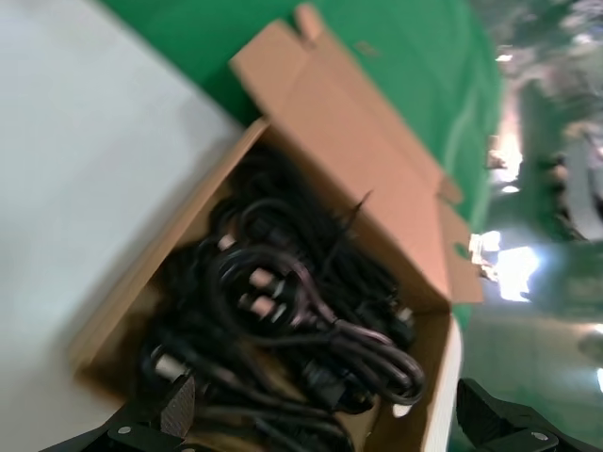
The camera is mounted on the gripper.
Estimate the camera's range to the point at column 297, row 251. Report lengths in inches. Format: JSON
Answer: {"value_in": 11.2}
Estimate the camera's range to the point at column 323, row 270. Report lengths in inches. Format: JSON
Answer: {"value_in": 11.4}
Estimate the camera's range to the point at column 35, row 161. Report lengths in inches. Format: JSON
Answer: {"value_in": 8.3}
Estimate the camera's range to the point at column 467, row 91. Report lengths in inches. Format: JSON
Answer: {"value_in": 23.9}
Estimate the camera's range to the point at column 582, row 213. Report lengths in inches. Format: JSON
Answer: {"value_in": 107.7}
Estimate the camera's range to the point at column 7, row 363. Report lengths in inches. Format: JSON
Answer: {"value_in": 7.3}
